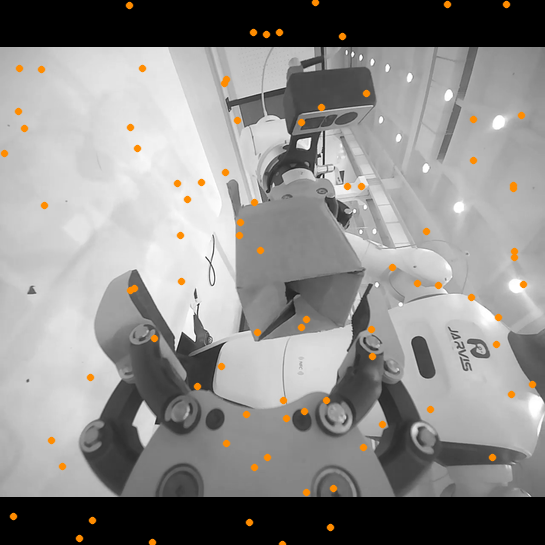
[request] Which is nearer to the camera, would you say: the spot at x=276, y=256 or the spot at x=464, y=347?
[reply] the spot at x=276, y=256
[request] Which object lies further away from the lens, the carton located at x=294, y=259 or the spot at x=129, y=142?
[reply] the spot at x=129, y=142
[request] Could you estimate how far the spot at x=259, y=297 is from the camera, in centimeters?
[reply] about 14.9 centimeters
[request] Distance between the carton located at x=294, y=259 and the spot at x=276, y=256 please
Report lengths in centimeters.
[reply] about 1.2 centimeters
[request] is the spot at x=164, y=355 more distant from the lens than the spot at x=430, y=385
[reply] no
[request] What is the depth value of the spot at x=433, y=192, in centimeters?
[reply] about 385.7 centimeters
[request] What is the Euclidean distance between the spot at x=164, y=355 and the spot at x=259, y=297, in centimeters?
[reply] about 8.3 centimeters
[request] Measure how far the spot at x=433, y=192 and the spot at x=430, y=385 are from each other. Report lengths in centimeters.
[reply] about 510.9 centimeters
